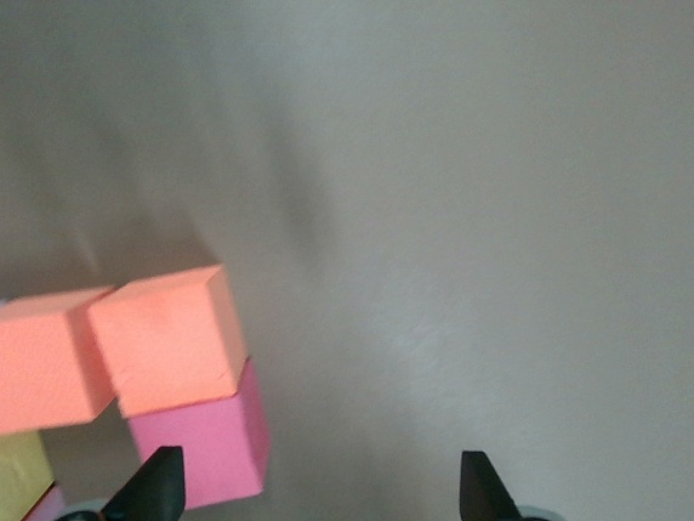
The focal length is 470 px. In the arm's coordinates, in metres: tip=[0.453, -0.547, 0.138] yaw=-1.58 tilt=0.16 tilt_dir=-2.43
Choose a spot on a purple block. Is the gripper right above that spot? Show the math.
Purple block: at (221, 434)
Where the gripper would land: (313, 347)
Gap right in the picture ≈ -0.052 m
Gap up in the picture ≈ -0.027 m
Picture right, in the arm's axes = (cos(yaw), sin(yaw)) = (cos(-1.58), sin(-1.58)) = (-0.009, -1.000)
Picture up, in the arm's axes = (-sin(yaw), cos(yaw)) = (1.000, -0.009)
Move = gap right × picture right + gap up × picture up = -0.052 × (-0.009, -1.000) + (-0.027) × (1.000, -0.009) = (-0.027, 0.052) m
New position = tip + move = (0.453, -0.547) + (-0.027, 0.052) = (0.426, -0.495) m
Distance to move = √((-0.027)² + 0.052²) = 0.059 m
Lined up (within 0.02 m)? 0.059 ≥ 0.02, so no
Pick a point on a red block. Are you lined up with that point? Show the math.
Red block: at (32, 364)
Where the gripper would land: (313, 347)
Gap right in the picture ≈ -0.140 m
Gap up in the picture ≈ 0.018 m (as if seen from straight overhead; perspective puts the point's pixel below the landing spot)
Picture right, in the arm's axes = (cos(yaw), sin(yaw)) = (cos(-1.58), sin(-1.58)) = (-0.009, -1.000)
Picture up, in the arm's axes = (-sin(yaw), cos(yaw)) = (1.000, -0.009)
Move = gap right × picture right + gap up × picture up = -0.140 × (-0.009, -1.000) + 0.018 × (1.000, -0.009) = (0.019, 0.140) m
New position = tip + move = (0.453, -0.547) + (0.019, 0.140) = (0.472, -0.407) m
Distance to move = √(0.019² + 0.140²) = 0.141 m
Lined up (within 0.02 m)? 0.141 ≥ 0.02, so no
